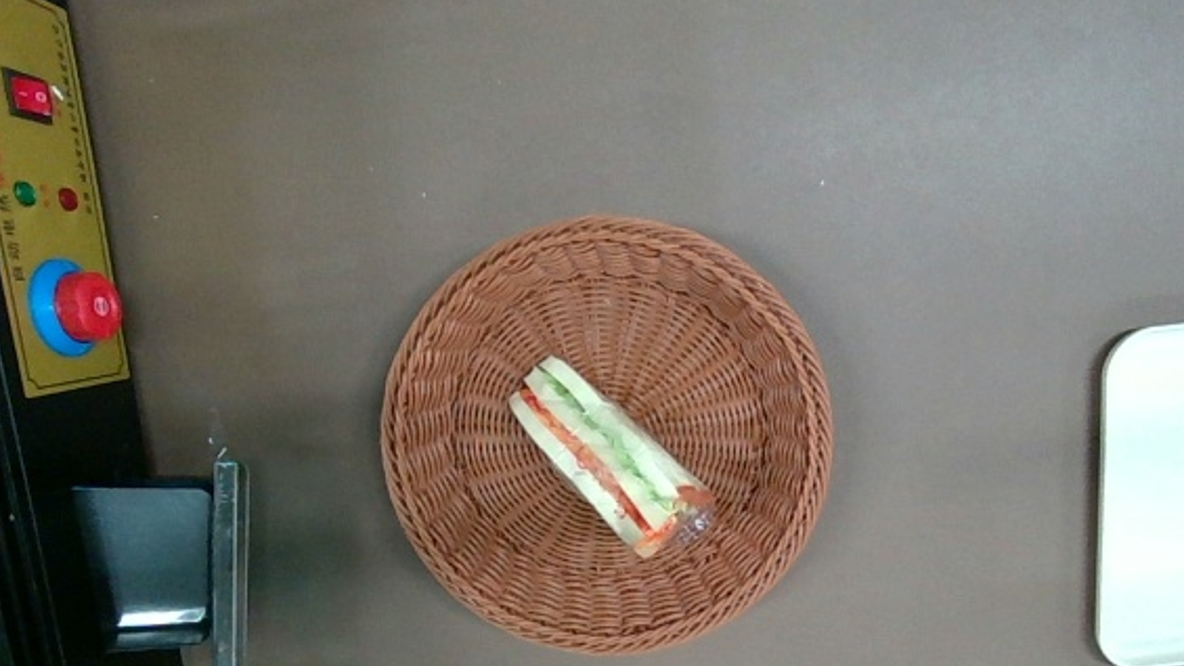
Query: Is the width of the basket at pixel (462, 352) above 0.43 m?
Result: no
Query: Give the depth of the basket at pixel (462, 352) relative to the camera. (Unit: meters) Leave out the unit.
Result: 0.549
